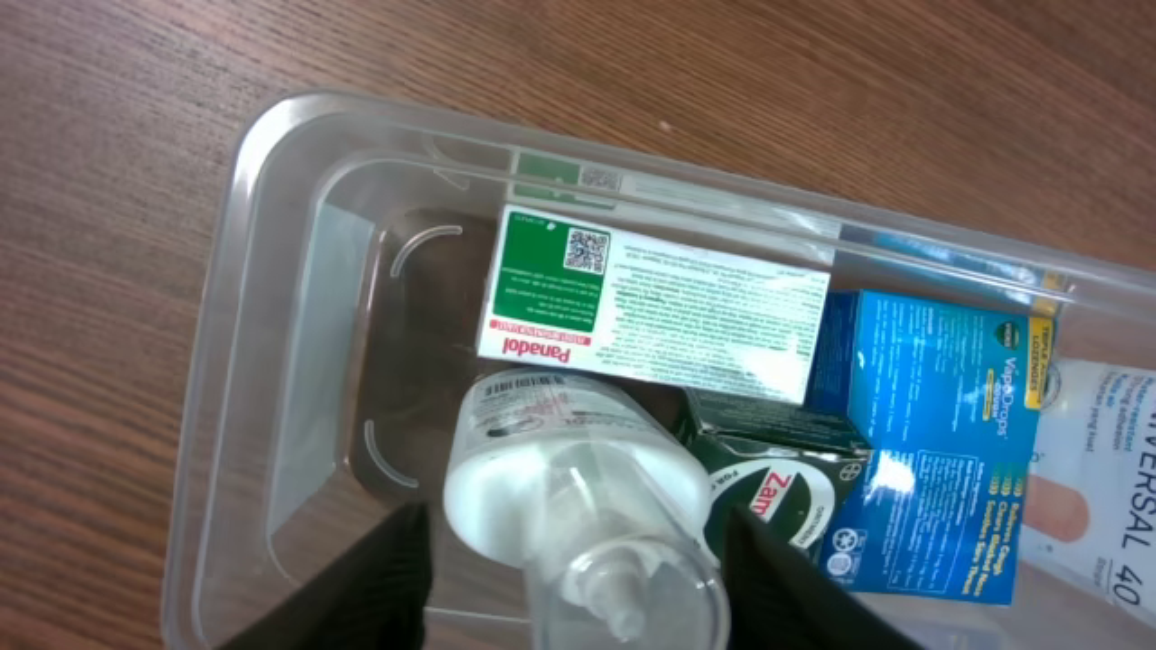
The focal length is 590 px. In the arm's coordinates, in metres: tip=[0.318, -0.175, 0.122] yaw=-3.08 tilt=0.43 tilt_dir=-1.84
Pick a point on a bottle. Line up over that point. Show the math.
Bottle: pixel (575, 486)
Where the gripper would land: (573, 533)
Error right in the picture ≈ 0.003 m
Error up in the picture ≈ 0.001 m
Picture right, in the arm's axes = (cos(yaw), sin(yaw)) = (cos(-3.08), sin(-3.08)) = (-0.998, -0.062)
Picture up, in the arm's axes = (-sin(yaw), cos(yaw)) = (0.062, -0.998)
Move = error right · picture right + error up · picture up = 0.003 · (-0.998, -0.062) + 0.001 · (0.062, -0.998) = (-0.003, -0.001) m
Target = tip + move = (0.318, -0.175) + (-0.003, -0.001) = (0.315, -0.176) m
Distance to move = √((-0.003)² + (-0.001)²) = 0.003 m
Already lined up (within 0.02 m)? 0.003 < 0.02, so yes
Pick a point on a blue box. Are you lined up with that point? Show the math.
Blue box: pixel (929, 371)
Where the gripper would land: (573, 533)
Error right in the picture ≈ 0.141 m
Error up in the picture ≈ 0.013 m
Picture right, in the arm's axes = (cos(yaw), sin(yaw)) = (cos(-3.08), sin(-3.08)) = (-0.998, -0.062)
Picture up, in the arm's axes = (-sin(yaw), cos(yaw)) = (0.062, -0.998)
Move = error right · picture right + error up · picture up = 0.141 · (-0.998, -0.062) + 0.013 · (0.062, -0.998) = (-0.140, -0.022) m
Target = tip + move = (0.318, -0.175) + (-0.140, -0.022) = (0.178, -0.197) m
Distance to move = √((-0.140)² + (-0.022)²) = 0.142 m
Lined up (within 0.02 m)? 0.142 ≥ 0.02, so no
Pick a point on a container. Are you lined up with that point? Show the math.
Container: pixel (331, 232)
Where the gripper would land: (573, 533)
Error right in the picture ≈ -0.058 m
Error up in the picture ≈ 0.057 m
Picture right, in the arm's axes = (cos(yaw), sin(yaw)) = (cos(-3.08), sin(-3.08)) = (-0.998, -0.062)
Picture up, in the arm's axes = (-sin(yaw), cos(yaw)) = (0.062, -0.998)
Move = error right · picture right + error up · picture up = -0.058 · (-0.998, -0.062) + 0.057 · (0.062, -0.998) = (0.061, -0.053) m
Target = tip + move = (0.318, -0.175) + (0.061, -0.053) = (0.379, -0.228) m
Distance to move = √(0.061² + (-0.053)²) = 0.081 m
Lined up (within 0.02 m)? 0.081 ≥ 0.02, so no
